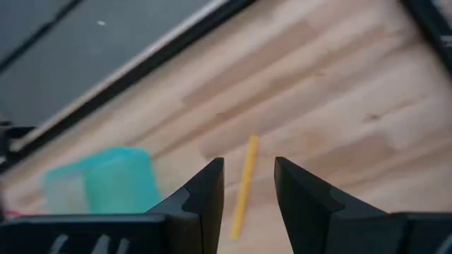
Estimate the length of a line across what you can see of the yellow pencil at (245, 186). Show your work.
True size ≈ 16.5 cm
Opposite edges: (234, 238), (256, 136)
Size in pixels = √((256 − 234)² + (238 − 136)²) = 104 px
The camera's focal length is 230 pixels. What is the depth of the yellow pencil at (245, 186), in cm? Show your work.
Distance = focal length × true size / size in pixels = 230 × 16.5 / 104 = 36.5 cm
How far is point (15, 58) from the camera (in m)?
1.902
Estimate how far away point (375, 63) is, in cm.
30.7
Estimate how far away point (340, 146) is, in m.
0.314
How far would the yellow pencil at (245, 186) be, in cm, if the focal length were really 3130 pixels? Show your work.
Distance = focal length × true size / size in pixels = 3130 × 16.5 / 104 = 496.6 cm
